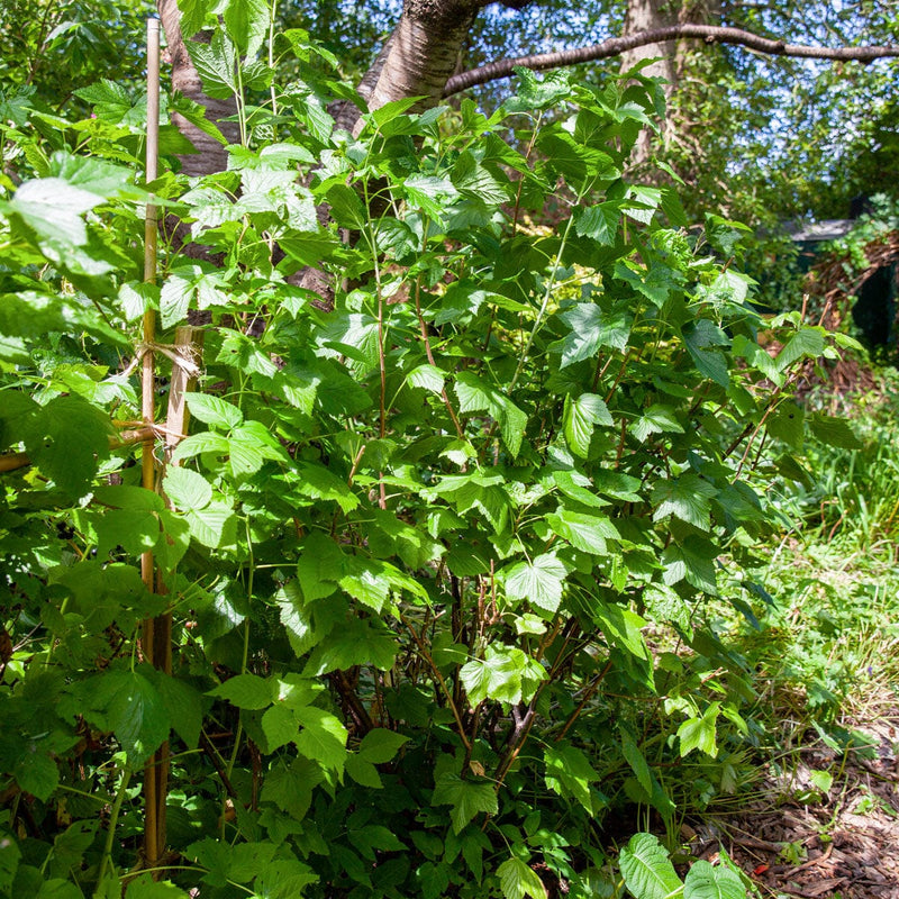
What's the camera depth reading for the serrated green leaf @ (126, 710)? (Unit: feet) No need to be exact.

Estimated at 6 feet.

distance camera the bamboo stake @ (147, 409)
(Unit: feet) No need to be exact.

6 feet, roughly.

Kindly provide the distance between pixel (645, 315) and the serrated green leaf @ (126, 710). (Unit: feet) No need to be exact.

About 4 feet apart.

So how far away from us is the green leaf @ (67, 442) in this picture? (Unit: feet) No need to be exact.

It's 5 feet away.

From this vantage point, how far off is pixel (645, 315)? (Unit: feet) No need to be exact.

That's 7 feet.

Report the depth value at pixel (133, 715). (Unit: feet) No need to be exact.

It's roughly 6 feet from the lens.

Looking at this photo, what's the depth of pixel (335, 608)? (Unit: feet) No need to be exact.

Approximately 6 feet.

Can you tell how far pixel (120, 536) is from the camera? (Unit: feet) No need to be exact.

About 5 feet from the camera.

